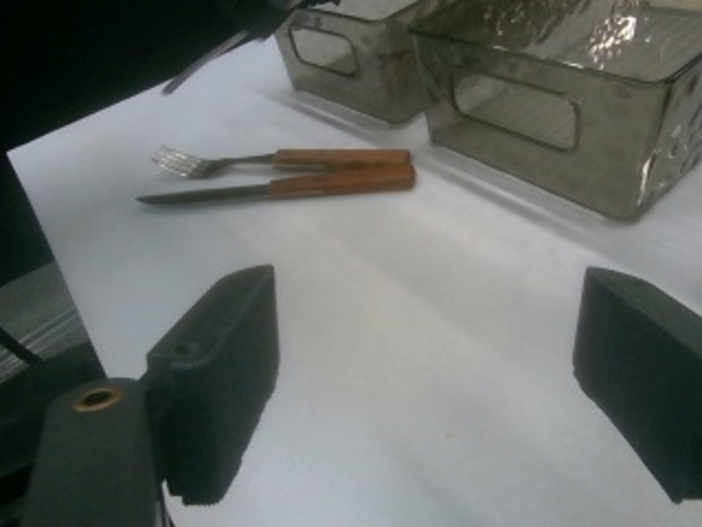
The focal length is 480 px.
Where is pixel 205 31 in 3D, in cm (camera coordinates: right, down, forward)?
(-35.0, -55.9, 117.2)

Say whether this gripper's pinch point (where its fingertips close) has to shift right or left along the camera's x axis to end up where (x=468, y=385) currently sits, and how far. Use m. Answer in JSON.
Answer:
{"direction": "right", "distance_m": 0.032}

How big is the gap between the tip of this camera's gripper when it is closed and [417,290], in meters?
0.13

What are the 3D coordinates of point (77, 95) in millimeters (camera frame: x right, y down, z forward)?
(-624, -385, 1131)

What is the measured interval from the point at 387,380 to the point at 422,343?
0.02 meters

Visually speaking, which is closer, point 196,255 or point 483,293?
point 483,293

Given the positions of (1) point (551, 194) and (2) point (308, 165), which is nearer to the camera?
(1) point (551, 194)

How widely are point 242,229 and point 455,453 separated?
0.19 meters

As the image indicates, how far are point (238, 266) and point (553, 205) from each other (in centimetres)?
18.2

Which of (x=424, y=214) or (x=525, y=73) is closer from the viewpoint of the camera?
(x=525, y=73)

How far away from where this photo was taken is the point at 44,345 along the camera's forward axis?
1218mm

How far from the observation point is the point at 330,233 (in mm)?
284

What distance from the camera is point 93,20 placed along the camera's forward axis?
1.06 meters

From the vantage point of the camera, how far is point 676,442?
0.228 ft

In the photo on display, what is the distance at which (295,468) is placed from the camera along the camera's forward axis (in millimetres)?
189

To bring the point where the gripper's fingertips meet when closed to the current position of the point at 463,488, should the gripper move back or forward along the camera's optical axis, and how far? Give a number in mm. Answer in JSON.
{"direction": "forward", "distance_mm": 56}

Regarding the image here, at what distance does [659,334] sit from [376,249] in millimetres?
197

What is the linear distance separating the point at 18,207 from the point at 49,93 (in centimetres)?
30.0

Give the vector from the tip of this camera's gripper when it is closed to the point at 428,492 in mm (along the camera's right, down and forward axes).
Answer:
(12, 76, 58)

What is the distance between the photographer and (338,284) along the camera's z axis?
9.97 inches

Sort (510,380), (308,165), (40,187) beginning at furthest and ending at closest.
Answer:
1. (40,187)
2. (308,165)
3. (510,380)

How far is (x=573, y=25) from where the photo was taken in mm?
366

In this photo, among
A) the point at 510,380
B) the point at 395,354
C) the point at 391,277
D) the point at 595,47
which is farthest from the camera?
the point at 595,47

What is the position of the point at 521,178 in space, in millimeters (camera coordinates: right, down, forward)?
(99, -49, 271)

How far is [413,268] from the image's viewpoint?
0.25m

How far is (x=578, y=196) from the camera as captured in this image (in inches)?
9.56
